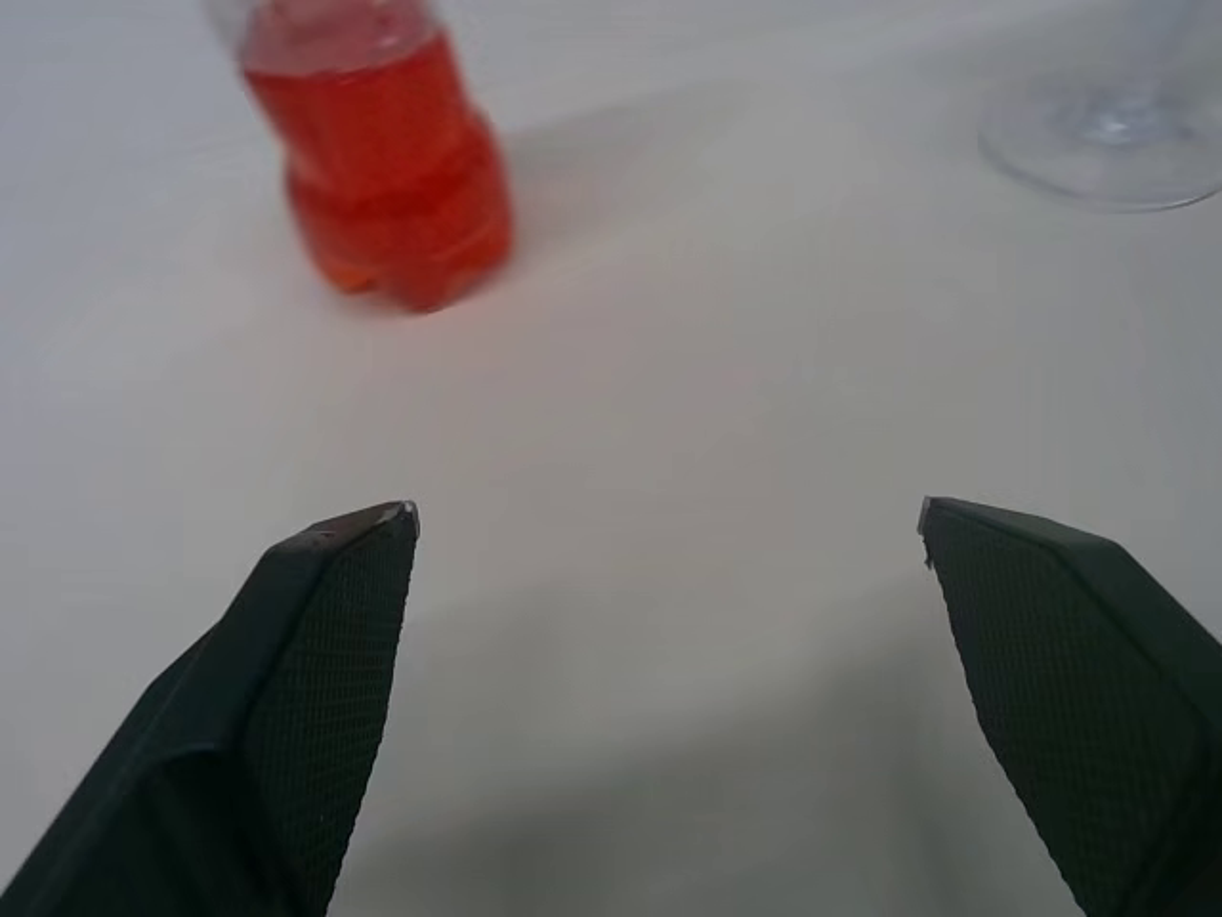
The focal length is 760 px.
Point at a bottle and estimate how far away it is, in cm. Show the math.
Position in the image: (396, 186)
Opposite edges: (285, 169), (467, 95)
Size in the image = √((467 − 285)² + (169 − 95)²) = 196 px
Actual size ≈ 4.6 cm
Depth = focal length × actual size ÷ size in the image = 760 × 4.6 ÷ 196 = 17.8 cm
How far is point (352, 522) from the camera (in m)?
0.092
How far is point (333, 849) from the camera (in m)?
0.072
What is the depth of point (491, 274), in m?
0.203
